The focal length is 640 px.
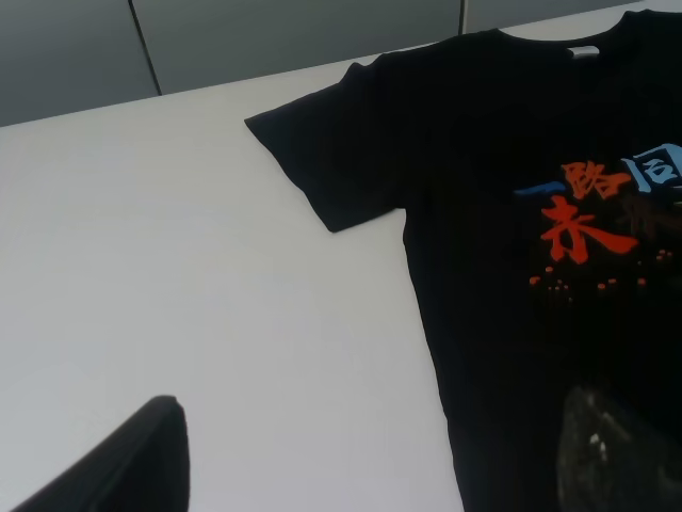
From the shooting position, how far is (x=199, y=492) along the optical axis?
393 mm

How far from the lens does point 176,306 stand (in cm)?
49.2

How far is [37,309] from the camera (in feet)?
1.62

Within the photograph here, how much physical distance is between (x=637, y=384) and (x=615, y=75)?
0.36 m

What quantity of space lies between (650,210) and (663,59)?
230 millimetres

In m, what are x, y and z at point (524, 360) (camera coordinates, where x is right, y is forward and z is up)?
(0.120, 0.436, -0.067)

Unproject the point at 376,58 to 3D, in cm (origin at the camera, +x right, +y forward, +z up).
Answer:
(3.3, 70.4, 21.9)

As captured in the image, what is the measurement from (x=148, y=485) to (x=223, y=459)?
32.2 centimetres

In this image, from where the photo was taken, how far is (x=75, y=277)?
514 millimetres

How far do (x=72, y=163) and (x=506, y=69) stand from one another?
0.43 m

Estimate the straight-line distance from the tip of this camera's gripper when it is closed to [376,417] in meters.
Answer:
0.30

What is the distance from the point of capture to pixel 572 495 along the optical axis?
0.383 feet

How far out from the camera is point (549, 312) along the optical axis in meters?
0.46

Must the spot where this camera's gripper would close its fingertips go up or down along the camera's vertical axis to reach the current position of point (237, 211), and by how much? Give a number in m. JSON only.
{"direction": "up", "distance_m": 0.072}

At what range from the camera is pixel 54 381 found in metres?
0.45

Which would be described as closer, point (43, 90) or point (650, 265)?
point (650, 265)

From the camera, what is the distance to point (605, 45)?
0.68 metres

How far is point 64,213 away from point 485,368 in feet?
1.24

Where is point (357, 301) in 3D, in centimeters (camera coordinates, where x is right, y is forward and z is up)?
(0.8, 48.8, -3.1)

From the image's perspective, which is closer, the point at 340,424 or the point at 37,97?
the point at 340,424

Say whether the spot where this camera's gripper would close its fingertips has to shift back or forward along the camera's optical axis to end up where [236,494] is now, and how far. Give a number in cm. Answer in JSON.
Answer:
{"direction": "forward", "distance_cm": 26.7}

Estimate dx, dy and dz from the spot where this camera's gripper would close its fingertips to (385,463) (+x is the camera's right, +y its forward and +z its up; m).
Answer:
(0.020, 0.272, -0.094)

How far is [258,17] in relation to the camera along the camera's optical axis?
2.496 feet

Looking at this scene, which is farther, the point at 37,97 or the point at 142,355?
the point at 37,97

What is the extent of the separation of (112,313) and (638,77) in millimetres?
534
